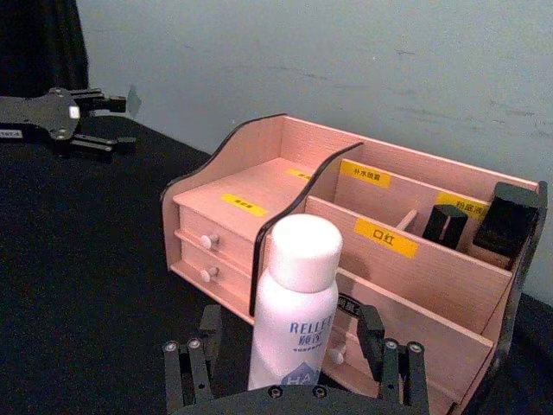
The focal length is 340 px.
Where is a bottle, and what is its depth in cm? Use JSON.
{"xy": [296, 300], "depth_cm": 16.7}
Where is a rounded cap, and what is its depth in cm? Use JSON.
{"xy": [306, 246], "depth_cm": 16.0}
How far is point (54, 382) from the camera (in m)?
0.24
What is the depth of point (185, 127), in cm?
69.6
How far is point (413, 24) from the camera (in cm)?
37.1
